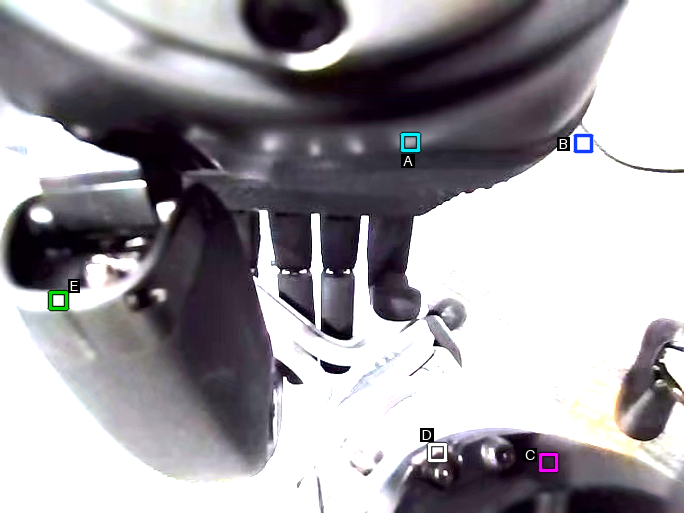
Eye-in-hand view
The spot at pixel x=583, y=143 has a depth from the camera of 55.3 centimeters.
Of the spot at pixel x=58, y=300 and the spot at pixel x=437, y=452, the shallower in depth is the spot at pixel x=58, y=300.
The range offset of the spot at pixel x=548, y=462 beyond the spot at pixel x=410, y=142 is 5.8 centimeters.
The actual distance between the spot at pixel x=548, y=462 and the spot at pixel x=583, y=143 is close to 61.8 centimeters.
